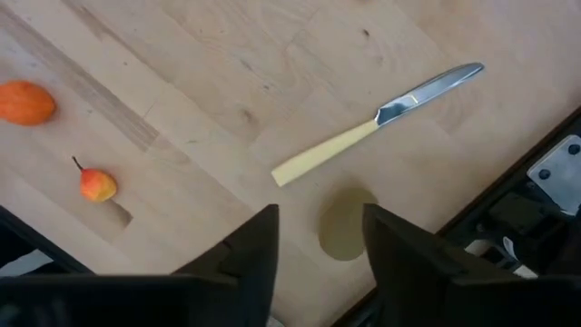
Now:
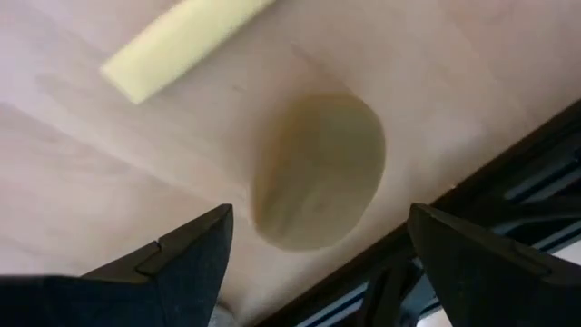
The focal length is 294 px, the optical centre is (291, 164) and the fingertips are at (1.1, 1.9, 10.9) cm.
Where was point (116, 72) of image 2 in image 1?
[276, 173]
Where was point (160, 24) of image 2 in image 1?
[305, 153]
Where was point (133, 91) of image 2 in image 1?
[280, 181]
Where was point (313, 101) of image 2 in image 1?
[348, 191]
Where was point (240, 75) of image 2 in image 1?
[319, 179]
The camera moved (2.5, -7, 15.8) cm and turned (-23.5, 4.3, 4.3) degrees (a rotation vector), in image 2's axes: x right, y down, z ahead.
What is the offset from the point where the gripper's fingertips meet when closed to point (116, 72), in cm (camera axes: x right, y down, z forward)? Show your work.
In image 1: (276, 173)
Lens distortion: small
Corrected for the turn = (276, 173) rotated by (23.5, -4.3, -4.3) degrees = (247, 49)
Shift in x = 247 - 116 = 131 px
Pixels from centre = 247 - 291 = -44 px
Depth = (focal length * move right - pixels from centre * move ahead) / shift = (294 * 2.5 - (-44) * 15.8) / 131 = (735 - (-695.2)) / 131 = 1430.2 / 131 = 10.9 cm
Right of the camera = (x - centre x) * depth / focal length = (116 - 291) * 10.9 / 294 = -6.5 cm
Down from the camera = (y - centre y) * depth / focal length = (72 - 164) * 10.9 / 294 = -3.4 cm
Offset = (right, down, depth) - fingertips = (-6.5, -3.4, 10.9) - (1.1, 1.9, 10.9) = (-7.6, -5.3, 0.0) cm
Would the fingertips close on that exact spot? no
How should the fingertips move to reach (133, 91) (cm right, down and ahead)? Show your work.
In image 1: (280, 181)
Lens distortion: small
Corrected for the turn = (280, 181) rotated by (23.5, -4.3, -4.3) degrees = (253, 57)
Shift in x = 253 - 133 = 120 px
Pixels from centre = 253 - 291 = -38 px
Depth = (focal length * move right - pixels from centre * move ahead) / shift = (294 * 2.5 - (-38) * 15.8) / 120 = (735 - (-600.4)) / 120 = 1335.4 / 120 = 11.1 cm
Right of the camera = (x - centre x) * depth / focal length = (133 - 291) * 11.1 / 294 = -6.0 cm
Down from the camera = (y - centre y) * depth / focal length = (91 - 164) * 11.1 / 294 = -2.8 cm
Offset = (right, down, depth) - fingertips = (-6.0, -2.8, 11.1) - (1.1, 1.9, 10.9) = (-7.1, -4.7, 0.2) cm
Would the fingertips close on that exact spot? no
